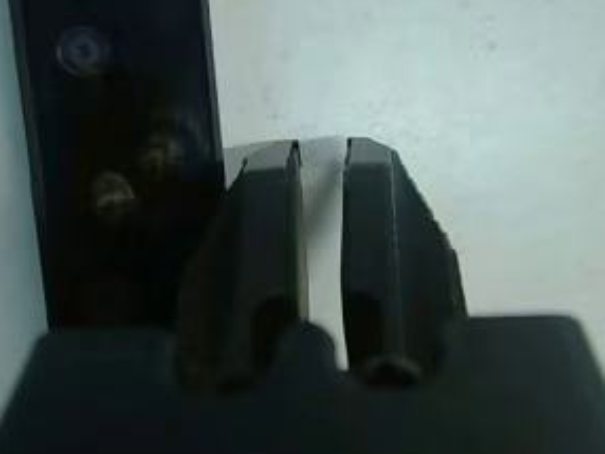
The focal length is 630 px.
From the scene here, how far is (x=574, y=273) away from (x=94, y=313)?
9.8 cm

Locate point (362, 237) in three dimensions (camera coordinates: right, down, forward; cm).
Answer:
(0.8, 0.1, 8.5)

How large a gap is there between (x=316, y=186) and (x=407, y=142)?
20 millimetres

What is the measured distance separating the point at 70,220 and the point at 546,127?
0.094m

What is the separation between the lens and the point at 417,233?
3.40 inches

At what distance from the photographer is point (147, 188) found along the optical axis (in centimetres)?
10.4

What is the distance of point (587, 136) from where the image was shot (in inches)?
5.18

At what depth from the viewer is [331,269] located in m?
0.118

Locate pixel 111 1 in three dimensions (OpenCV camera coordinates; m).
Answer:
(-0.030, -0.036, 0.097)

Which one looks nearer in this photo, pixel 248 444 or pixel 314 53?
pixel 248 444

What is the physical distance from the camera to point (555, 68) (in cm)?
12.7

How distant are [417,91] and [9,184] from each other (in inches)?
2.94

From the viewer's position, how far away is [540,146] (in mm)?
129

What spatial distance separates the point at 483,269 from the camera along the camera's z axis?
0.130 meters

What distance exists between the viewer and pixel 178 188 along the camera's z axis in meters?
0.105

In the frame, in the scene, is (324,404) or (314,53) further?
(314,53)

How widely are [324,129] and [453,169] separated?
0.093ft

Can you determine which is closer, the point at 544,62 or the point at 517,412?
the point at 517,412

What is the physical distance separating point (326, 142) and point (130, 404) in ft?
0.231

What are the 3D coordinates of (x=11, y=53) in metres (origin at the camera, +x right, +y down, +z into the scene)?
(-0.047, -0.028, 0.101)

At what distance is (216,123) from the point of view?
0.351 ft
